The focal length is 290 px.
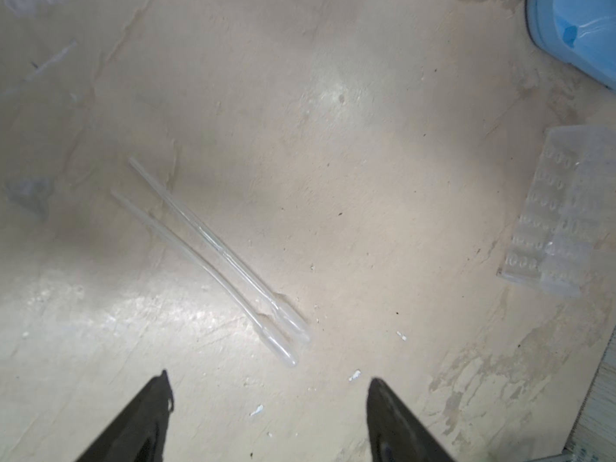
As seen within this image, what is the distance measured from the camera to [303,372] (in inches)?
7.96

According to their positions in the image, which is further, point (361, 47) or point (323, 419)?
point (323, 419)

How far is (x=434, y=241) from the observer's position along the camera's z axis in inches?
9.70

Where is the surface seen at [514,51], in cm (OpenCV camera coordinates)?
(15.5, -12.9, 24.9)

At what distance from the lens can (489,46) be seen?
232 mm

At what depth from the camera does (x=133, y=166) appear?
0.12 meters

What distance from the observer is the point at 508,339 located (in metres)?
0.35

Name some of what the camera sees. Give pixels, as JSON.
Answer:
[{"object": "clear block", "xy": [558, 213]}]

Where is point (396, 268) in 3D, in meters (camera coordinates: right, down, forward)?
(0.063, 0.026, 0.230)

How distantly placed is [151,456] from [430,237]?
0.22 metres

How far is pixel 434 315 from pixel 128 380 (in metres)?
0.24

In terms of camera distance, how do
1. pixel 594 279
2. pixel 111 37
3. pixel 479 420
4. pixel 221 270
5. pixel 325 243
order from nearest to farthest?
pixel 111 37 < pixel 221 270 < pixel 325 243 < pixel 479 420 < pixel 594 279

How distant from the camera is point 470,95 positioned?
0.23 meters

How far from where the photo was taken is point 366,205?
20.1 centimetres

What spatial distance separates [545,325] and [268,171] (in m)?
0.40

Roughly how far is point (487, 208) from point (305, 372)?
0.666 ft

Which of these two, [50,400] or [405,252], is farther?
[405,252]

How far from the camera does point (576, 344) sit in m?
0.45
